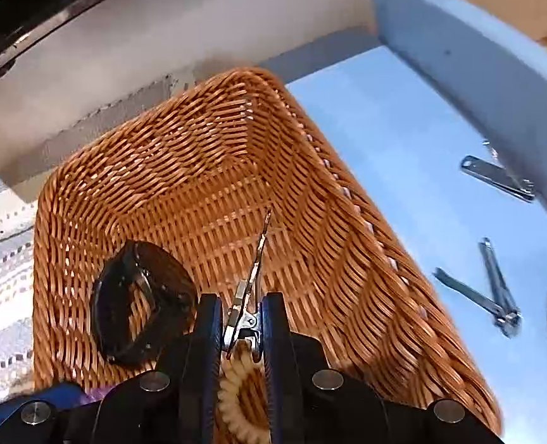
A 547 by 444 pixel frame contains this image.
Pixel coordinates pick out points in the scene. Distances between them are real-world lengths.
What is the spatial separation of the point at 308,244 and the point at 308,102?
15.3 centimetres

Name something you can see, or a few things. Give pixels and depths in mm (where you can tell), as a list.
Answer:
- blue tray [411, 163]: 257 mm
- silver metal hair clip [250, 289]

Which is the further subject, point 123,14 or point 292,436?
point 123,14

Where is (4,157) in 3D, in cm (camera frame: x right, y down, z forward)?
(-30.4, -7.1, 36.2)

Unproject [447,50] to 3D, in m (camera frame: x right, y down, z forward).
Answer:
(0.130, -0.123, 0.248)

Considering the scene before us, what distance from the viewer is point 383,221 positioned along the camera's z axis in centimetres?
17.0

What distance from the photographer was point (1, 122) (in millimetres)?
332

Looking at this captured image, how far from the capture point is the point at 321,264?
0.695ft

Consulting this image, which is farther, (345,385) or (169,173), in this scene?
(169,173)

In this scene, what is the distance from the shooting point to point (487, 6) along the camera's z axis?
1.262 feet

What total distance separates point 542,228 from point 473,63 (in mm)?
116

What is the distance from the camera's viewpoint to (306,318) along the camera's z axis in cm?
20.9

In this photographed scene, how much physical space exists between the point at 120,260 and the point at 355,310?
5.33 inches

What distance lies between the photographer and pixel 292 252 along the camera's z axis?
0.234 m

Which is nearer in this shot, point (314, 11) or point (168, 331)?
point (168, 331)

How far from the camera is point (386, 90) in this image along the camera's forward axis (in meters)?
0.304

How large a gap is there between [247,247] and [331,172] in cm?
8.2

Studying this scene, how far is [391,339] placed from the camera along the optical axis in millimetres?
158
